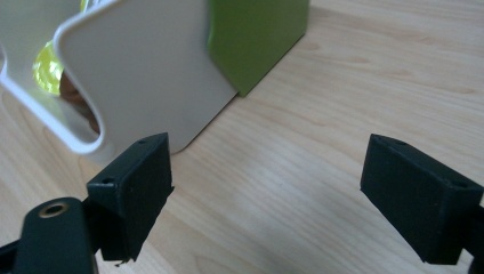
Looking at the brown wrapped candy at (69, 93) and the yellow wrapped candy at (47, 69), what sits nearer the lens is the brown wrapped candy.
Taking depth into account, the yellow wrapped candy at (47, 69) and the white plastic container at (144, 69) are 4.7 inches apart.
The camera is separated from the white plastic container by 5.0 inches.
